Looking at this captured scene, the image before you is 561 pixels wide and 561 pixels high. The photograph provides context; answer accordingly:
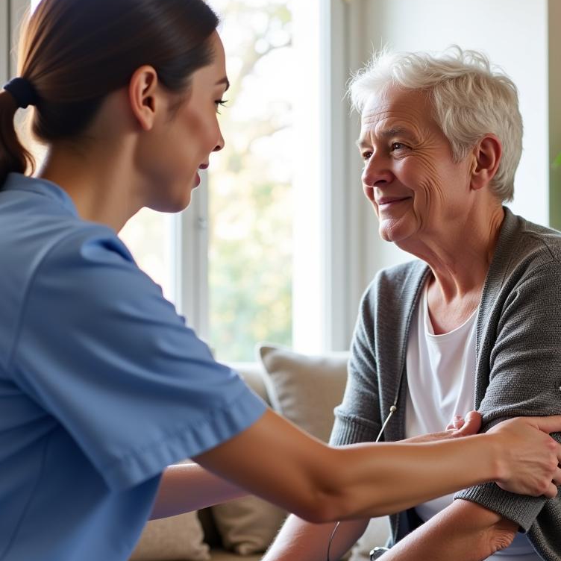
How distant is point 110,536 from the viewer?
3.68 ft

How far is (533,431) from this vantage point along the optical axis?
59.1 inches

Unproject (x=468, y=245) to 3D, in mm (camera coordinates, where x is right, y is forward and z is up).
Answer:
(331, 1868, 62)

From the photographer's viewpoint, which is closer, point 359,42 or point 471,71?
point 471,71

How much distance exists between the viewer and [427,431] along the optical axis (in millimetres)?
1862

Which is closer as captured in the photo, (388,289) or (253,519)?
(388,289)

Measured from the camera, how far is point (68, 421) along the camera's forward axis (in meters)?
1.02

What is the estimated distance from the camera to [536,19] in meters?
3.49

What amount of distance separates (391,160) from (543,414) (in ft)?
1.89

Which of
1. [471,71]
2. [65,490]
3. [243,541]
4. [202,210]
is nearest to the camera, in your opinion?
[65,490]

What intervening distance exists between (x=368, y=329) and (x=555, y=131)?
1770 millimetres

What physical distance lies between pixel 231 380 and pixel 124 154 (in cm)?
33

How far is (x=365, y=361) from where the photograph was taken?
6.62 feet

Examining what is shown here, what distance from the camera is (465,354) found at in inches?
70.7

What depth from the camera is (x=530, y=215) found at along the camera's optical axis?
3538mm

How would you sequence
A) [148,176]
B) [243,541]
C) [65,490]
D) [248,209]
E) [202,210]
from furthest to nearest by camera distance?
[248,209] > [202,210] > [243,541] > [148,176] > [65,490]

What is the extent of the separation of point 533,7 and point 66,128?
8.53 ft

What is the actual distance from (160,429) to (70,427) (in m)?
0.09

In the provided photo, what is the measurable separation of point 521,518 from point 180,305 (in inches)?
89.8

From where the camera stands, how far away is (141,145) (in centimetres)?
127

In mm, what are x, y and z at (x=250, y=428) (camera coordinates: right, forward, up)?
(-31, 1096, -152)

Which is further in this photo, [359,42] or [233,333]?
[233,333]

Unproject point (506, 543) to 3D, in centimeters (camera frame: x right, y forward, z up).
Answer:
(34, 159, -40)
